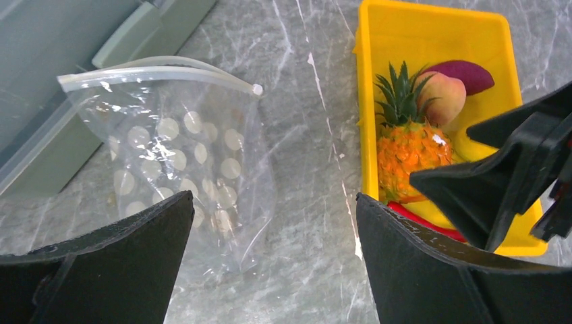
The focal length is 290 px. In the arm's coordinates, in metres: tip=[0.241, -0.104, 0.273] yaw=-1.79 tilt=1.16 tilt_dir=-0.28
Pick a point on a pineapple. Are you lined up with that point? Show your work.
Pineapple: pixel (413, 144)
Where the gripper would land if it went straight down: (250, 225)
Error right in the image ≈ 0.189 m
Error up in the image ≈ 0.094 m
Image right, in the arm's axes = (cos(yaw), sin(yaw)) = (cos(-1.79), sin(-1.79)) = (-0.217, -0.976)
Image up, in the arm's axes = (-sin(yaw), cos(yaw)) = (0.976, -0.217)
Move = error right · image right + error up · image up = 0.189 · (-0.217, -0.976) + 0.094 · (0.976, -0.217) = (0.051, -0.205) m
Goal = tip + move = (0.241, -0.104) + (0.051, -0.205) = (0.292, -0.309) m
Distance to move = √(0.051² + (-0.205)²) = 0.211 m
Lined up (within 0.02 m)? 0.211 ≥ 0.02, so no
